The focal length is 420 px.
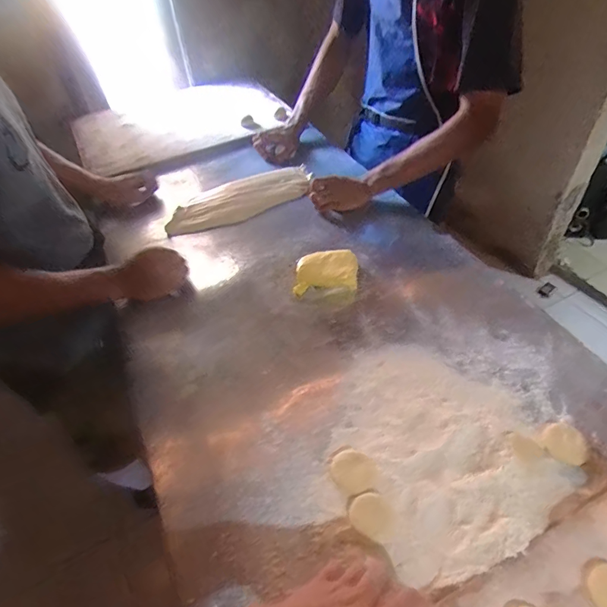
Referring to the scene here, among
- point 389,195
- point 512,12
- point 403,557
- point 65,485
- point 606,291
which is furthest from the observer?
point 606,291

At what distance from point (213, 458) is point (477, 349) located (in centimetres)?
41.2

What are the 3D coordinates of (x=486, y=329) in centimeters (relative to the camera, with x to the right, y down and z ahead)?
(28.8, 4.1, 66.7)

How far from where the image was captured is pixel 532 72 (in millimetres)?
1442

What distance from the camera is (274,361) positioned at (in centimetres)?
65.7

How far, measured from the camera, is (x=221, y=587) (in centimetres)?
44.1

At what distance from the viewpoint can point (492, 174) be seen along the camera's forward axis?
1.732 metres

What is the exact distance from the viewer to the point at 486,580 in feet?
1.384

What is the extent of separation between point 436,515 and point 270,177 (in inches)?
29.81

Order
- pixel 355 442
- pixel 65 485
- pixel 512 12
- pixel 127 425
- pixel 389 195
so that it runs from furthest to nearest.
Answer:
pixel 65 485 → pixel 127 425 → pixel 389 195 → pixel 512 12 → pixel 355 442

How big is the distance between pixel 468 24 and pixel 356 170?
15.27 inches

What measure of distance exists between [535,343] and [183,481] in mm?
538

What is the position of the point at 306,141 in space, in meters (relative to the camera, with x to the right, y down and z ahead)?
(0.008, -0.442, 1.155)

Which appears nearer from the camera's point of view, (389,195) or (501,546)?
(501,546)

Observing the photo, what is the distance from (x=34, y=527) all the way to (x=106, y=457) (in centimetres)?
59.1

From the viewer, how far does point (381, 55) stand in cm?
91.3

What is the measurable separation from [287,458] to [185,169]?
2.489 ft

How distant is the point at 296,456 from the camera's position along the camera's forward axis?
54.5cm

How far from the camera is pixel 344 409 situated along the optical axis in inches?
22.97

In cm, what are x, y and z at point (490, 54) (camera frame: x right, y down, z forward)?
(32.4, -43.1, 73.0)

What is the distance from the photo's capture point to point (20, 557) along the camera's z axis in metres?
1.329

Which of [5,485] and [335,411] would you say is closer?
[335,411]

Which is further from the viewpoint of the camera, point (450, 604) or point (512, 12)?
point (512, 12)
